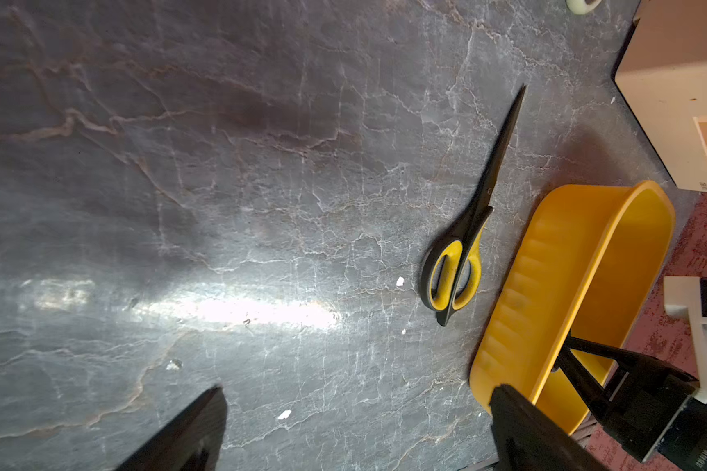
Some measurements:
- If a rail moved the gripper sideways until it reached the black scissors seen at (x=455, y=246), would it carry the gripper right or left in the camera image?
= right
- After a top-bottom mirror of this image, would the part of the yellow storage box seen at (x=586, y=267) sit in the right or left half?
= right
